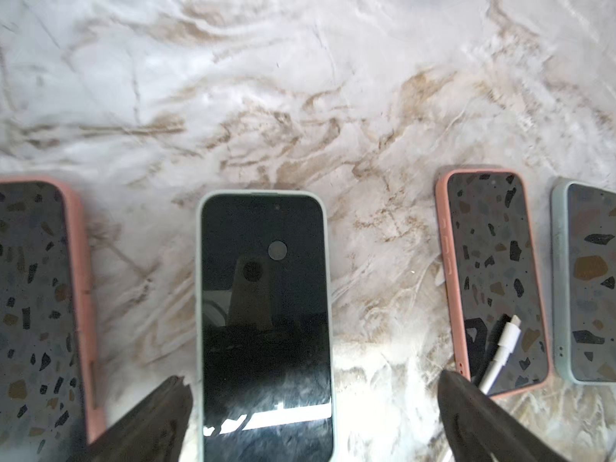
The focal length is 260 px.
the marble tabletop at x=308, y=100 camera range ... 0.176 meters.
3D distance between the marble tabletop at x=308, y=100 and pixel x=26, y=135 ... 0.154 meters.
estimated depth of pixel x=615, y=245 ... 0.210 meters.
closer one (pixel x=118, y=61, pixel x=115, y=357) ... Pixel x=115, y=357.
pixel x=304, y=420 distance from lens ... 0.139 meters.
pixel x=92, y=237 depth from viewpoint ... 0.138 meters.
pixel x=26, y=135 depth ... 0.138 meters.
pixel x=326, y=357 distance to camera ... 0.146 meters.
